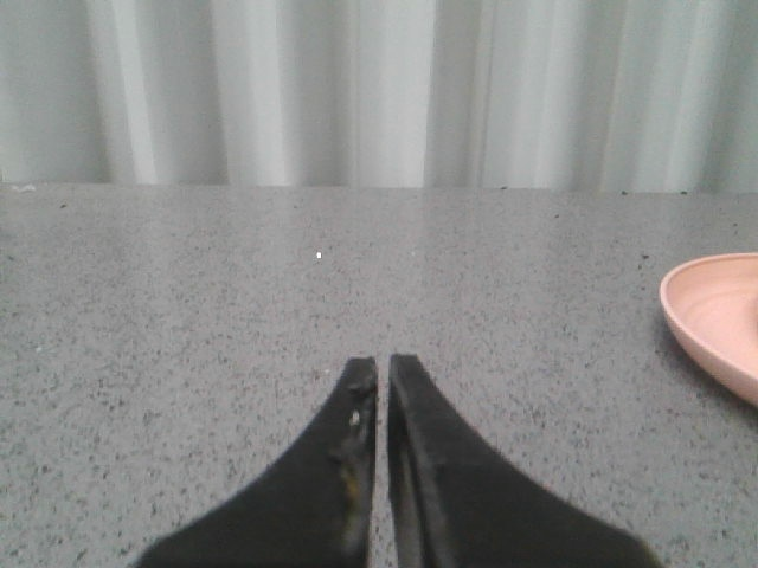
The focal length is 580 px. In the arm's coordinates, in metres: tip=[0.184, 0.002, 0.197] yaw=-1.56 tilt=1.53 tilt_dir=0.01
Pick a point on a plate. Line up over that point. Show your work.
Plate: pixel (708, 295)
Where the gripper would land: below the picture
Error right in the picture ~ 0.214 m
Error up in the picture ~ 0.231 m
Picture right, in the arm's axes = (cos(yaw), sin(yaw)) = (cos(-1.56), sin(-1.56)) = (0.011, -1.000)
Picture up, in the arm's axes = (-sin(yaw), cos(yaw)) = (1.000, 0.011)
Move = error right * picture right + error up * picture up = 0.214 * (0.011, -1.000) + 0.231 * (1.000, 0.011) = (0.233, -0.211) m
New position = tip + move = (0.184, 0.002) + (0.233, -0.211) = (0.417, -0.209) m
Distance to move = sqrt(0.233**2 + (-0.211)**2) = 0.314 m
Already lined up (within 0.02 m)? 0.314 >= 0.02, so no
